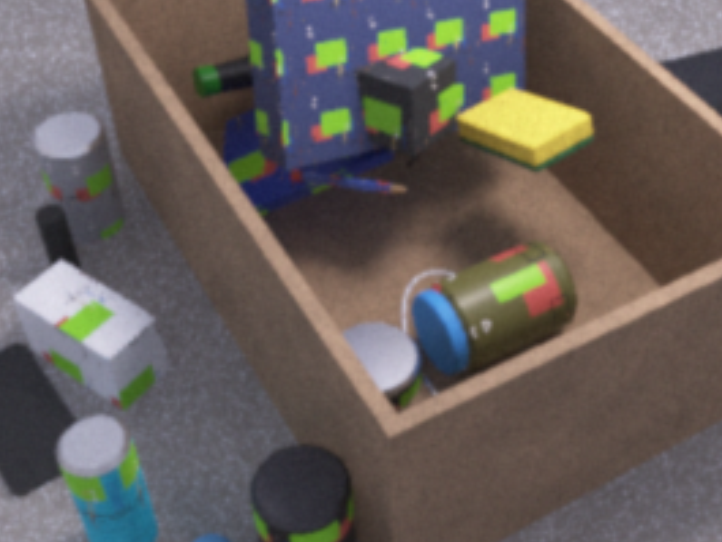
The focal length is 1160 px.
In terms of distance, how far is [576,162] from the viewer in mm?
1173

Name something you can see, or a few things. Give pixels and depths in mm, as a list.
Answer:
- sponge (524,129): 1006 mm
- phone (14,415): 1034 mm
- jar (494,306): 1004 mm

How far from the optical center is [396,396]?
1.006 metres

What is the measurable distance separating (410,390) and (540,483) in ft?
0.524

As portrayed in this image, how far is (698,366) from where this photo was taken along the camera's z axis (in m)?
0.913

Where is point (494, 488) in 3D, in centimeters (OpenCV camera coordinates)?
(10.1, 16.5, 87.2)

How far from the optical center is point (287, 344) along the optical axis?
907 millimetres

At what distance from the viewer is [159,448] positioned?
1.015 meters

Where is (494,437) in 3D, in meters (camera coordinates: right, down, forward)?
(0.095, 0.118, 0.819)

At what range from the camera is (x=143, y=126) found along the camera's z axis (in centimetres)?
110.2

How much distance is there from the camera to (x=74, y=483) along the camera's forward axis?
85.5 cm

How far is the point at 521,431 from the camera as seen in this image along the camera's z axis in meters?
0.834
